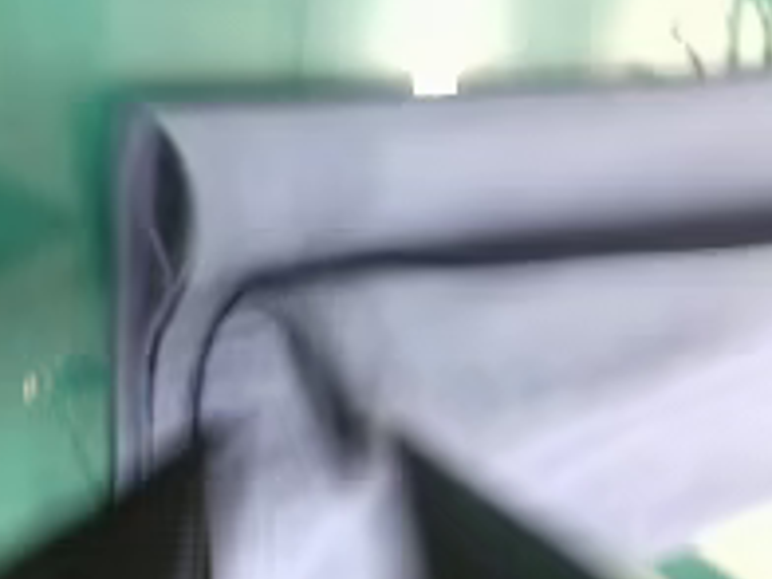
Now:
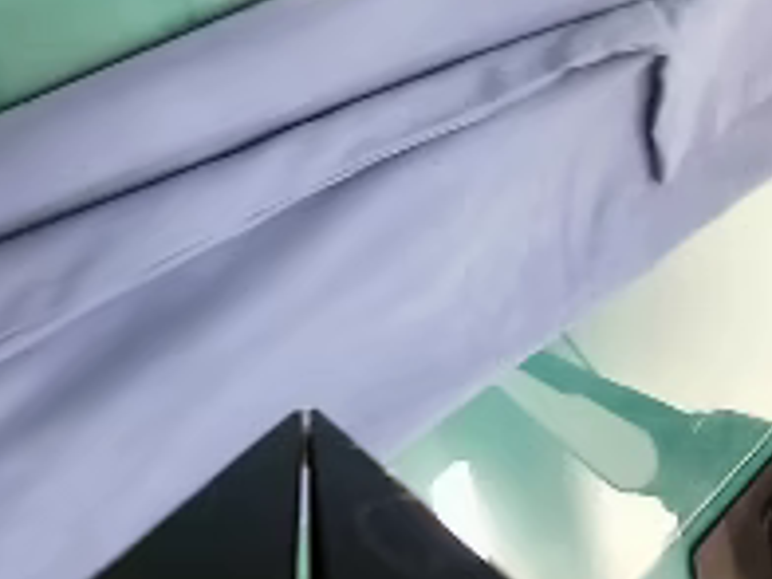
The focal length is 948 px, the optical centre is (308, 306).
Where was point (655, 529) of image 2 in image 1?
out of view
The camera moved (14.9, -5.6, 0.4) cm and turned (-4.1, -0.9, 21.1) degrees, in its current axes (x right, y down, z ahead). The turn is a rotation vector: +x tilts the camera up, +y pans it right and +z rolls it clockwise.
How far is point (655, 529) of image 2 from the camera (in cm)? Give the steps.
Same point in image 1: out of view, so can't triangulate
Depth ≈ 57.5 cm
